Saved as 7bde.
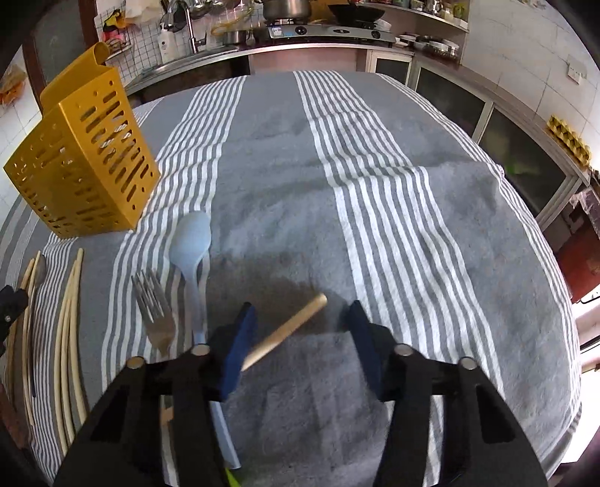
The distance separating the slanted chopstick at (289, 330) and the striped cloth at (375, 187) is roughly 117mm.
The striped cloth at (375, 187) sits 162mm from the camera.
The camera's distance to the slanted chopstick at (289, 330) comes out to 111mm.
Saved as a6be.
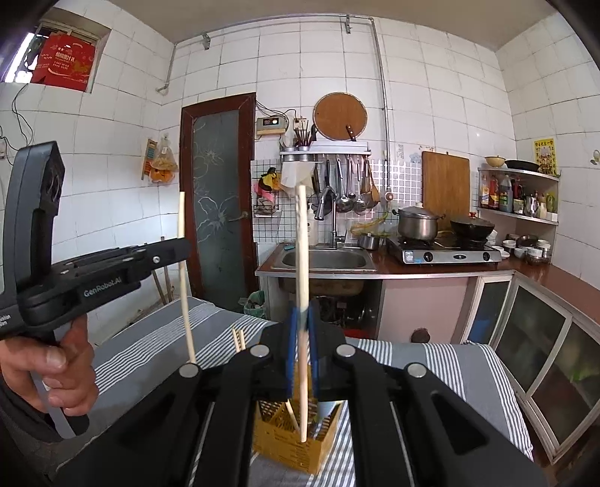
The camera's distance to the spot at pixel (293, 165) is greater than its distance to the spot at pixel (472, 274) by 388mm.
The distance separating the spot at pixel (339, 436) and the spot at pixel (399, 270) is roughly 895mm.
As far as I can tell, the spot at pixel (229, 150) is 1540mm from the camera.
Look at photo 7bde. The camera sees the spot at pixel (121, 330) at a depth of 113mm.
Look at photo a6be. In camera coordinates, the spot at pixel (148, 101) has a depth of 1292mm.
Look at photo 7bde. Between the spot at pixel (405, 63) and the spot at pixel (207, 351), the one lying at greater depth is the spot at pixel (405, 63).
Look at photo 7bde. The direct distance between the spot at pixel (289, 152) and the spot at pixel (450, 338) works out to 194mm.
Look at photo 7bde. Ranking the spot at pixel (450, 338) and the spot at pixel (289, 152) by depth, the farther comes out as the spot at pixel (289, 152).
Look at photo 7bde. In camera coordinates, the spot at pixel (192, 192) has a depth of 176mm.
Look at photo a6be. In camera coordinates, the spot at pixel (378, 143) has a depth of 1403mm.
